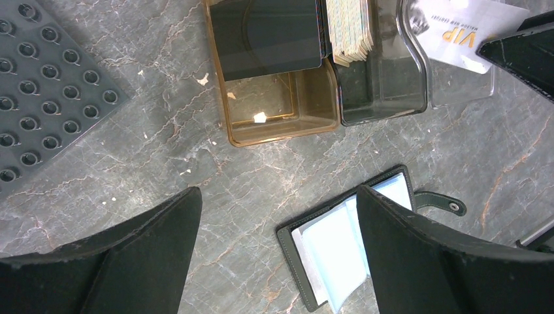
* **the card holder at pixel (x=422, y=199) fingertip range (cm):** 24
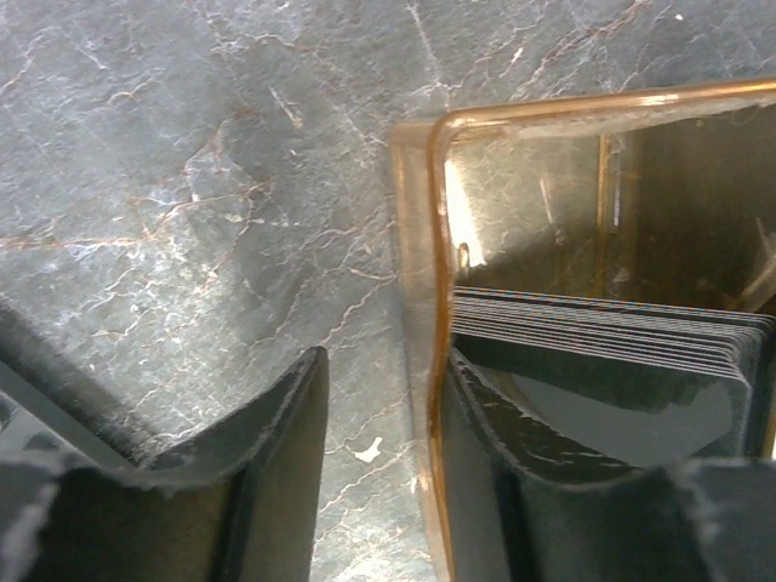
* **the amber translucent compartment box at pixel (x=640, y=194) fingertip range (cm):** 10
